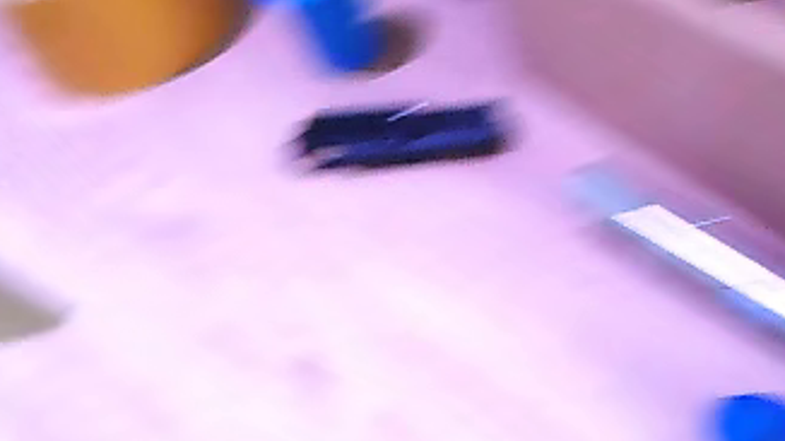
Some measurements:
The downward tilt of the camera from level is 43 degrees.
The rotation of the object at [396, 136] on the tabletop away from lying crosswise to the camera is 11 degrees.
